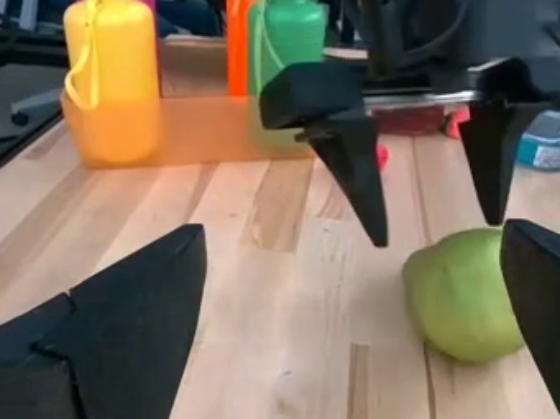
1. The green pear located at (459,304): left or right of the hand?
right
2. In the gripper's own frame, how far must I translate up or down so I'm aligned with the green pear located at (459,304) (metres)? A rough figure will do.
down by 0.12
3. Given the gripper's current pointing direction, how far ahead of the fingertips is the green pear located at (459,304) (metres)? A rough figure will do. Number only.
0.15
